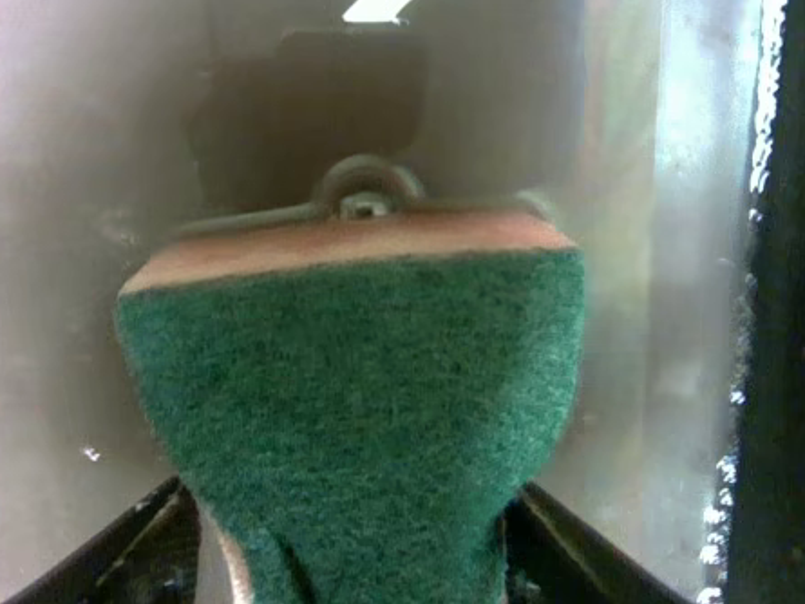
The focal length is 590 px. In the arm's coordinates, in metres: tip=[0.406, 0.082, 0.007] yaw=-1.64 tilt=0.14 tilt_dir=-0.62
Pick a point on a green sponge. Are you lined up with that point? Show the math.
Green sponge: at (355, 386)
Going straight down, the gripper lands at: (346, 509)
Offset right in the image ≈ 0.000 m
Offset up in the image ≈ 0.030 m
Image right, in the arm's axes = (cos(yaw), sin(yaw)) = (cos(-1.64), sin(-1.64)) = (-0.069, -0.998)
Image up, in the arm's axes = (-sin(yaw), cos(yaw)) = (0.998, -0.069)
Move = offset right * image right + offset up * image up = 0.000 * (-0.069, -0.998) + 0.030 * (0.998, -0.069) = (0.030, -0.002) m
New position = tip + move = (0.406, 0.082) + (0.030, -0.002) = (0.436, 0.080) m
Distance to move = sqrt(0.030^2 + (-0.002)^2) = 0.030 m
Lined up (within 0.02 m)? 0.030 >= 0.02, so no
